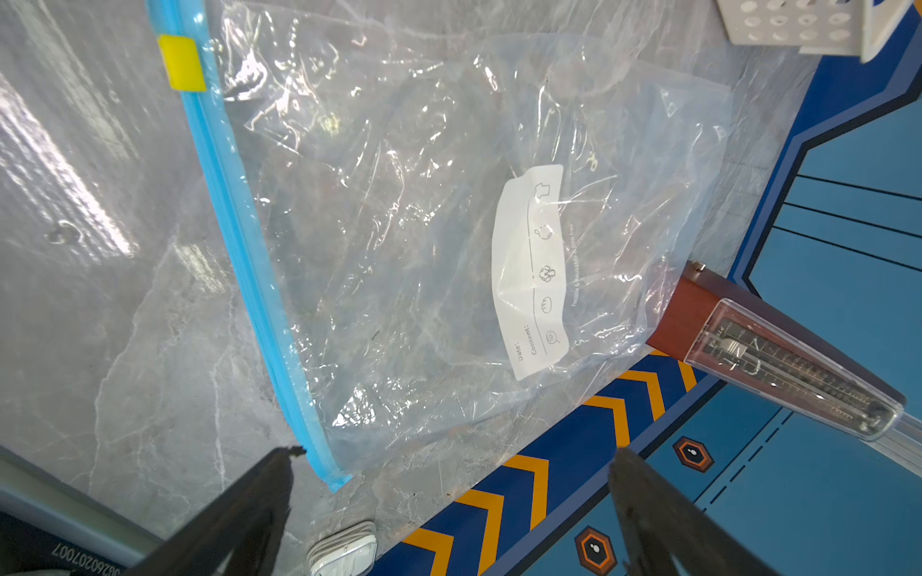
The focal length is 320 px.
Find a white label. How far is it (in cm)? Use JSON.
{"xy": [529, 270], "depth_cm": 22.8}
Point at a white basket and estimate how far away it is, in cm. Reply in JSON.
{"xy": [831, 27], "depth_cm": 19.9}
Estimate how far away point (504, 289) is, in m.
0.228
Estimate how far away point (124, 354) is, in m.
0.146
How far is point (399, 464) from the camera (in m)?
0.292
